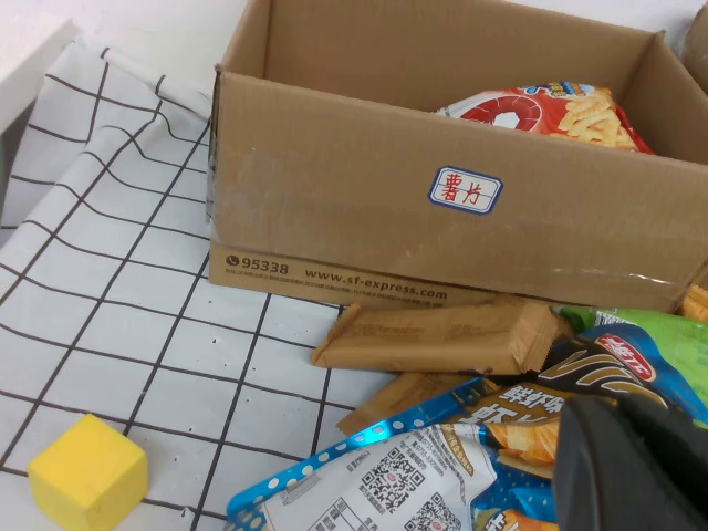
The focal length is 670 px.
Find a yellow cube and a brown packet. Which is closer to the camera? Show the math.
Yellow cube: pixel (90, 478), depth ~ 29.9 cm
Brown packet: pixel (502, 336), depth ~ 36.2 cm
Depths: 29.9 < 36.2
Answer: yellow cube
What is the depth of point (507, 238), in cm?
41.2
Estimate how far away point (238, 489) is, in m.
0.345
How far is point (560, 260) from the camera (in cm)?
42.3
